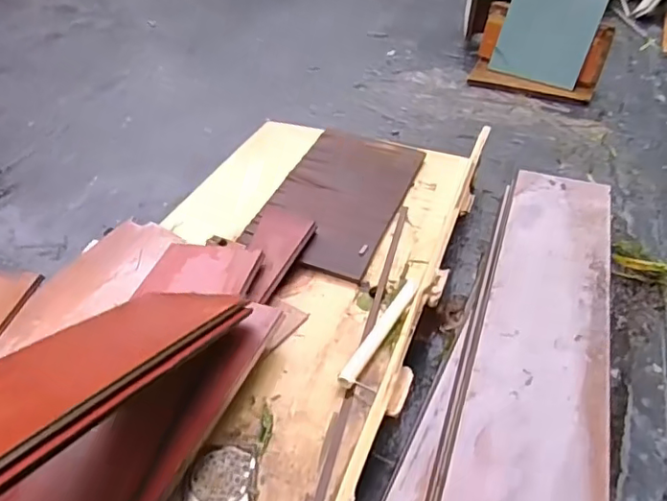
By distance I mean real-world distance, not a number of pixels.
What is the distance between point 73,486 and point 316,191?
75.8 cm

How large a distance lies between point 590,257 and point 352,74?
121.3cm

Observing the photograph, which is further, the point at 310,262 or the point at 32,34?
the point at 32,34

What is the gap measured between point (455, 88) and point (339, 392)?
51.69 inches

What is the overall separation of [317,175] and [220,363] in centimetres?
56.9

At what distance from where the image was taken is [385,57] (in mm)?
2152

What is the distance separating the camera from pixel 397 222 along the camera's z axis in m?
1.23

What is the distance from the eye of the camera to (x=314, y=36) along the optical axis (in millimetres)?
2377

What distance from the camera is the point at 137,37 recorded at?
2215mm

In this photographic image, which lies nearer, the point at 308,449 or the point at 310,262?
the point at 308,449

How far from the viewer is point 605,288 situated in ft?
3.33

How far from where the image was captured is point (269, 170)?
1.41m

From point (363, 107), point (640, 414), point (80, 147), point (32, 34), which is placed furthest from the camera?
point (32, 34)

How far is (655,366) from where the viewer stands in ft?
3.47

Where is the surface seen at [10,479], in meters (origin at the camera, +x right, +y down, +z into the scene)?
(-0.267, 0.189, 0.468)

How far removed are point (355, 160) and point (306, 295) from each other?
1.392ft

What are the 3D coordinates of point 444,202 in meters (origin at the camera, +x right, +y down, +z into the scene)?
(0.247, -0.109, 1.298)

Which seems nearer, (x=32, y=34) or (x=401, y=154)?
(x=401, y=154)

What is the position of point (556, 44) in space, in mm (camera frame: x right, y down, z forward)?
(708, -655, 1854)

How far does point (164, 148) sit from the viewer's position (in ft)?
4.99

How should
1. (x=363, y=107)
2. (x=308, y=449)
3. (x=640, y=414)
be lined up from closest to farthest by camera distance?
(x=308, y=449) → (x=640, y=414) → (x=363, y=107)

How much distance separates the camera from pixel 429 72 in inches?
79.69

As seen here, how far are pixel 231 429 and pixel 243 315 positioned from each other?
0.564 feet
